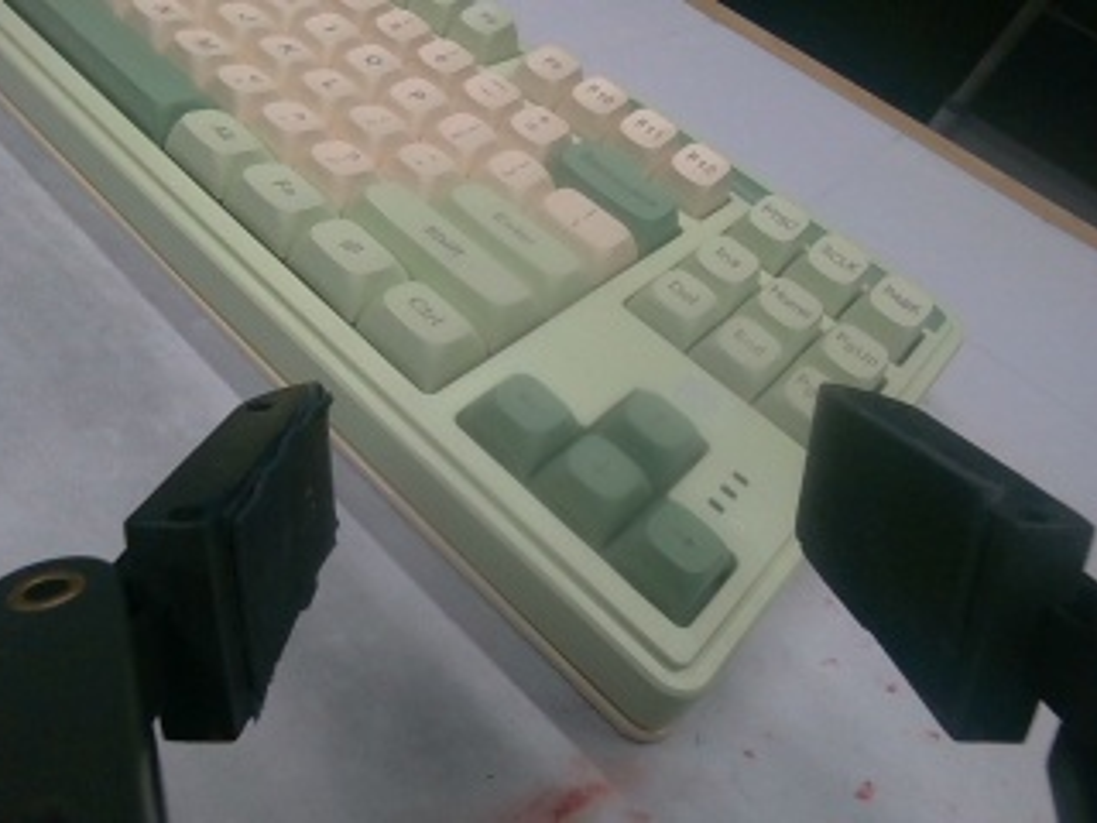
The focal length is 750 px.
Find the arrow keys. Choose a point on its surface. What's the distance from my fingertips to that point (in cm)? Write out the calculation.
Where the fingertips would meet: at (568, 454), depth ~ 11.2 cm
Arrow keys: at (598, 481), depth ~ 13.6 cm
Forward = object depth - fingertip depth = 13.6 - 11.2 = 2.4 cm
Right of the fingertips ~ 0.7 cm
Down from the fingertips ~ 0.6 cm
Total distance = sqrt(forward**2 + right**2 + down**2) = sqrt(2.4**2 + 0.7**2 + 0.6**2) = 2.6 cm
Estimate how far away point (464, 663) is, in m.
0.138
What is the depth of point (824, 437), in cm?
9.7
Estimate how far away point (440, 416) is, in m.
0.146
